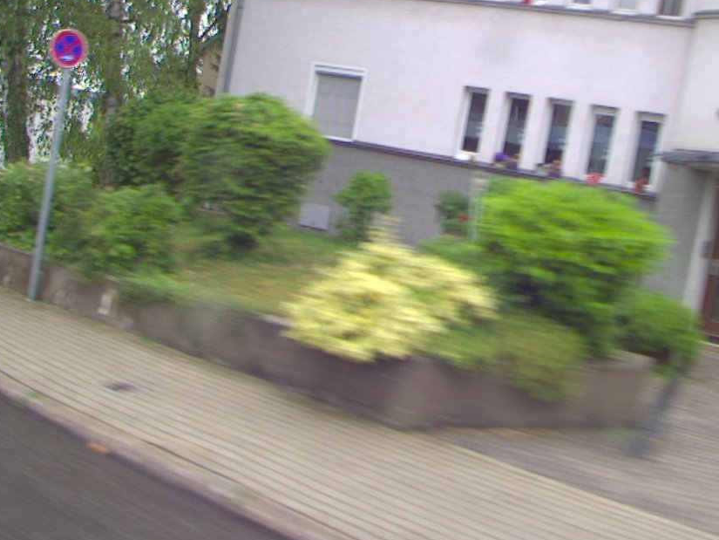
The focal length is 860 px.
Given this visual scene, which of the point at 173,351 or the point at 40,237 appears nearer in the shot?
the point at 173,351

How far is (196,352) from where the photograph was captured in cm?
778

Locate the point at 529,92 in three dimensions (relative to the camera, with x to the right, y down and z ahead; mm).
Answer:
(3129, -3143, 15510)

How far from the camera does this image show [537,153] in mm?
15514

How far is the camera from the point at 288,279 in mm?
9429

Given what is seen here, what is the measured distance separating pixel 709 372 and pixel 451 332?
5885 millimetres

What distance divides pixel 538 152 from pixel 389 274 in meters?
9.58

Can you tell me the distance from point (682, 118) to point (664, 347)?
5445mm

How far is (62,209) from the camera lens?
436 inches

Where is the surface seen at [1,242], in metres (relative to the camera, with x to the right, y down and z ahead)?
(-4.87, -0.38, 12.00)

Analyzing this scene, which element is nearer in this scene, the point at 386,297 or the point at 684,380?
the point at 386,297

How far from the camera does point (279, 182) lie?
9646 millimetres

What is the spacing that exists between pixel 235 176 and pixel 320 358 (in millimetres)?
3552

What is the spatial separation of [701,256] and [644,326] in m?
3.75

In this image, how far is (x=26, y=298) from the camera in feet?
34.0

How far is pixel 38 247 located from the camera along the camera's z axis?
434 inches

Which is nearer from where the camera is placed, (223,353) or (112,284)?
(223,353)

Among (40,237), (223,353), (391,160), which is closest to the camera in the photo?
(223,353)

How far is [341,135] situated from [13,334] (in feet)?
32.8

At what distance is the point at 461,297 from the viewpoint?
20.9ft

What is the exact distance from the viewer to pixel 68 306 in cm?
975

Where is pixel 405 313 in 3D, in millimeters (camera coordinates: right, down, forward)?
(338, 296, 6123)

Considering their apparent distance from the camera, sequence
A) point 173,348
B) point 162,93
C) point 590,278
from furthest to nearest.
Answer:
point 162,93, point 173,348, point 590,278
